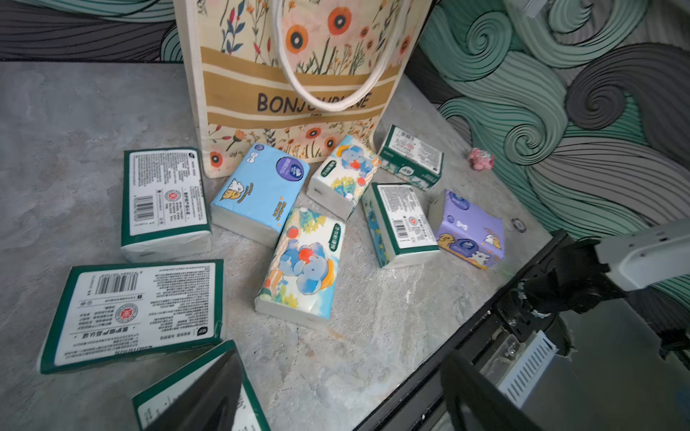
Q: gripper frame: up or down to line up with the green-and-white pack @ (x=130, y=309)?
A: down
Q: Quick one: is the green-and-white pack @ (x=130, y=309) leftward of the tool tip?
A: yes
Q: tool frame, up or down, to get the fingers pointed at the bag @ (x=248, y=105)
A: up
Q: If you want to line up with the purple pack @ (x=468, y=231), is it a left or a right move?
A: right
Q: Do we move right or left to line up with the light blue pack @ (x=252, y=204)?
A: left
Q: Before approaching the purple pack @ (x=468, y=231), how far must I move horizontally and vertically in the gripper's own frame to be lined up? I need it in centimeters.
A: right by 23.9 centimeters, down by 13.2 centimeters
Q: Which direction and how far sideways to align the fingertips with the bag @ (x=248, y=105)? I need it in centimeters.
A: left by 13.1 centimeters
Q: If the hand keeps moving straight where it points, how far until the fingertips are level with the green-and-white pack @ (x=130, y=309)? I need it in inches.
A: 4.4 inches
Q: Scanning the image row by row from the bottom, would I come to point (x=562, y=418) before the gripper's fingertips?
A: yes
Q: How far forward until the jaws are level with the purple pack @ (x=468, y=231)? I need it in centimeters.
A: 33.1 centimeters
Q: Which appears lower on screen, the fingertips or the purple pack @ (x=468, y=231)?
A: the fingertips
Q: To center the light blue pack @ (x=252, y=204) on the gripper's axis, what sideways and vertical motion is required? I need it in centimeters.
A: left by 12.3 centimeters, down by 4.6 centimeters
